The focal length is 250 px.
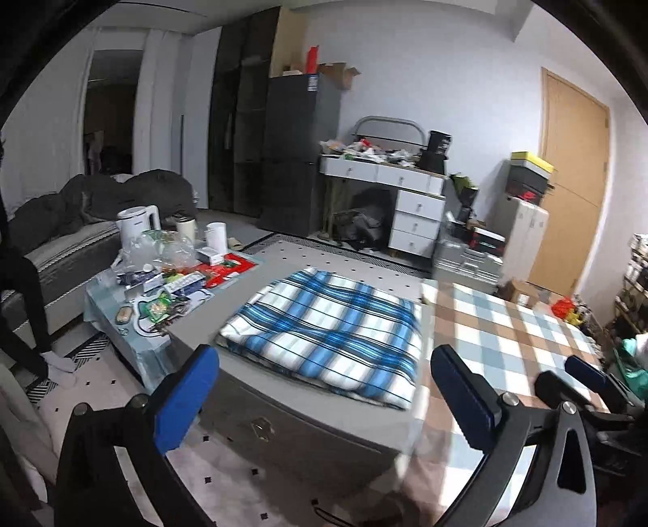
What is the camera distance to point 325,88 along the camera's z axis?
149.2 cm

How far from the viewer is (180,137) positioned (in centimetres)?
206.5

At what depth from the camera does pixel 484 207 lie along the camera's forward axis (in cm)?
168.9

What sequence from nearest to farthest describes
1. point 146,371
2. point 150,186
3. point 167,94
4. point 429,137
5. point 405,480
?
point 405,480, point 146,371, point 150,186, point 429,137, point 167,94

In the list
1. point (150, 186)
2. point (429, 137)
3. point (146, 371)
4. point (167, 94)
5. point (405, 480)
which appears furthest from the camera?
point (167, 94)

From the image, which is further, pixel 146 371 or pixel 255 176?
pixel 255 176

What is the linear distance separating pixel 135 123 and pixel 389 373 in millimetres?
2972

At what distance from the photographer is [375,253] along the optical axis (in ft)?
5.976

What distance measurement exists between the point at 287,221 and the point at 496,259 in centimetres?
154.9

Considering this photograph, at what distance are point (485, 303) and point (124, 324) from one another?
2.766 ft

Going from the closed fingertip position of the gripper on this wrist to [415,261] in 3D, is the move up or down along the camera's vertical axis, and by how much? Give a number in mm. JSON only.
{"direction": "up", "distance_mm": 155}

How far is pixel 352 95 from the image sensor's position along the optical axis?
1727 mm

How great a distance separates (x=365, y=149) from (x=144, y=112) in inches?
90.96

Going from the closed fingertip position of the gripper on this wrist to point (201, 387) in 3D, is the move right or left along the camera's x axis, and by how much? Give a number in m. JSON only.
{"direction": "left", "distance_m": 0.047}

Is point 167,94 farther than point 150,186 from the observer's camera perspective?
Yes

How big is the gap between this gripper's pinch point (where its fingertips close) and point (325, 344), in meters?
0.139

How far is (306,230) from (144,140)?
206.3 cm

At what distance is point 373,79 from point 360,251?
1515 mm

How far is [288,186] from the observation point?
1835mm

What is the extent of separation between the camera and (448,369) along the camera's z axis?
3.36 inches

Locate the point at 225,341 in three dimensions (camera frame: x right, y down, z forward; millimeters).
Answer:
(-117, 76, 278)

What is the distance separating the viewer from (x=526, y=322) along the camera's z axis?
444 millimetres

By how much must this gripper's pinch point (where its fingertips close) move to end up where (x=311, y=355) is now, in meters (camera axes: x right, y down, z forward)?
(-0.012, 0.046, 0.121)

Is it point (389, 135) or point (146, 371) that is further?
point (389, 135)

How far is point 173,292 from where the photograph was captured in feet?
1.706

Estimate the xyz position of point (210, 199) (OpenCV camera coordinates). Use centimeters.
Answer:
(-116.7, -80.5, 231.2)

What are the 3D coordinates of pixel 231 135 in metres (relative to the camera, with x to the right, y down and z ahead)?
(-0.844, -1.304, 1.921)
